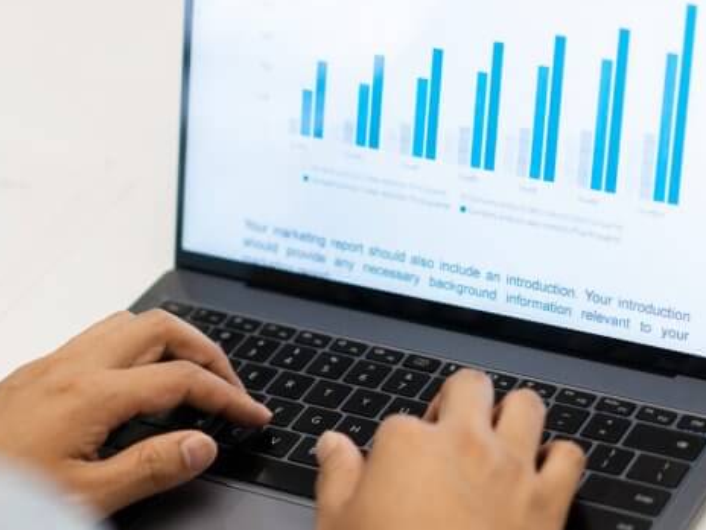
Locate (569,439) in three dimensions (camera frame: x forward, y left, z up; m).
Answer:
(1.02, -0.11, -0.09)

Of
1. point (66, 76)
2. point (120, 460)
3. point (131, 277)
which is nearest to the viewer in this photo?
point (120, 460)

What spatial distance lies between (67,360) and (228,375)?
90mm

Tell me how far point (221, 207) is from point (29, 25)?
45cm

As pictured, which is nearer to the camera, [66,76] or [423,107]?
[423,107]

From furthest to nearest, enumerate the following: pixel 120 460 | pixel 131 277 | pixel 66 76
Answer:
pixel 66 76
pixel 131 277
pixel 120 460

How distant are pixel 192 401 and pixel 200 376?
0.01m

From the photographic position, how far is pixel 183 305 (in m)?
1.18

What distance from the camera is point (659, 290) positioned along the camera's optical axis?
3.49ft

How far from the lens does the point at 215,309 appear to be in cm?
118

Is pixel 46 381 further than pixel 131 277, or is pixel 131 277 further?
pixel 131 277

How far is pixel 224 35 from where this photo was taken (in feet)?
3.82

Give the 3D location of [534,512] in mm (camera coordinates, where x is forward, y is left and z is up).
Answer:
(915, -86, -117)

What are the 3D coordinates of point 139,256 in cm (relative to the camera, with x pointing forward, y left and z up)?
(128, 14, 1)

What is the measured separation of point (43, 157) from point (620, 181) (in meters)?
0.50

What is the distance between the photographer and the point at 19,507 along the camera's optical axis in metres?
0.52

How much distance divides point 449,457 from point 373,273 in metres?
0.25

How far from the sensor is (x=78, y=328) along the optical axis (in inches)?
47.6

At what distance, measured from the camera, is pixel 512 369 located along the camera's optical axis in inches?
43.0

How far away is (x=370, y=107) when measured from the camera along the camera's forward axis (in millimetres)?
1122

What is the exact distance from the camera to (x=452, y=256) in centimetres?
112

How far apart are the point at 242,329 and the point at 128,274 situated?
0.14m
